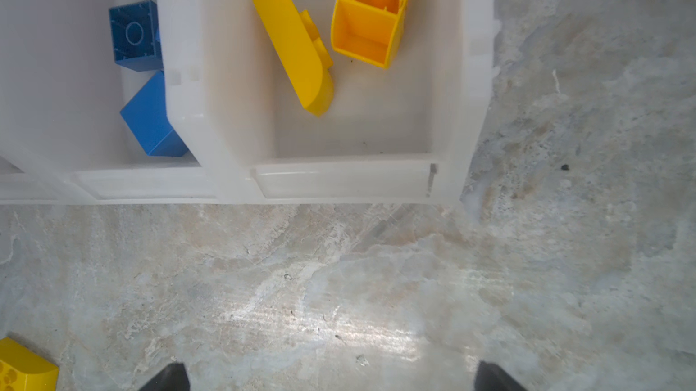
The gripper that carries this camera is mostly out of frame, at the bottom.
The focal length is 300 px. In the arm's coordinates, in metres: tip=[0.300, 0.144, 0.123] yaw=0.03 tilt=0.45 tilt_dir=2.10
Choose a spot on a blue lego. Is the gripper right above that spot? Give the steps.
Blue lego: at (145, 116)
Going straight down, the gripper lands at: (367, 274)
Gap right in the picture ≈ -0.132 m
Gap up in the picture ≈ 0.095 m
Picture right, in the arm's axes = (cos(yaw), sin(yaw)) = (cos(0.03), sin(0.03)) = (1.000, 0.030)
Picture up, in the arm's axes = (-sin(yaw), cos(yaw)) = (-0.030, 1.000)
Move = gap right * picture right + gap up * picture up = -0.132 * (1.000, 0.030) + 0.095 * (-0.030, 1.000) = (-0.135, 0.091) m
New position = tip + move = (0.300, 0.144) + (-0.135, 0.091) = (0.165, 0.235) m
Distance to move = sqrt((-0.135)^2 + 0.091^2) = 0.163 m
Lined up (within 0.02 m)? 0.163 >= 0.02, so no
